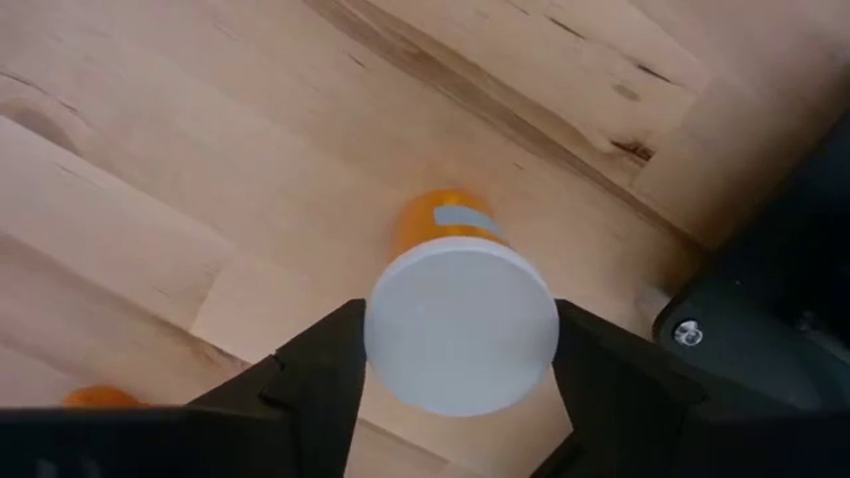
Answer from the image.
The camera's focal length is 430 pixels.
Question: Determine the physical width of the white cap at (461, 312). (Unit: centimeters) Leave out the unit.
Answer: 4.2

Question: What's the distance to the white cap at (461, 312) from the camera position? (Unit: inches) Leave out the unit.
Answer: 3.6

